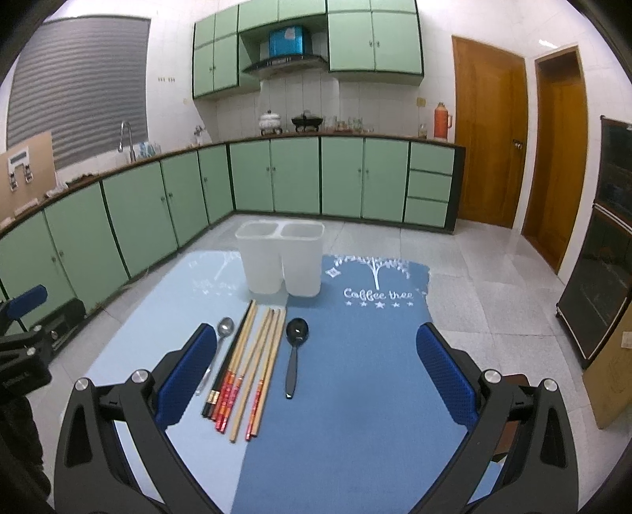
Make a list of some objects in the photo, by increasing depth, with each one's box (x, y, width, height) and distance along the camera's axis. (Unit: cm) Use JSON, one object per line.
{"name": "wooden chopstick", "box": [215, 307, 56, 126], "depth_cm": 21.8}
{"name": "wooden chopstick", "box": [211, 304, 47, 125], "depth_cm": 24.6}
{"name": "wooden chopstick", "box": [201, 300, 54, 118], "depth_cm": 25.5}
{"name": "black spoon", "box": [286, 318, 22, 81], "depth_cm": 35.5}
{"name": "wooden chopstick", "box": [251, 309, 35, 128], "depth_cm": 35.5}
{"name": "silver metal spoon", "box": [195, 317, 39, 78], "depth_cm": 36.6}
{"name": "wooden chopstick", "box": [229, 310, 49, 133], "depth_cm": 38.9}
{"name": "orange thermos", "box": [434, 102, 19, 38], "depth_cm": 157.1}
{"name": "black range hood", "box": [243, 54, 85, 25], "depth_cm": 171.8}
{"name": "white pot", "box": [259, 110, 22, 20], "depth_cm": 205.3}

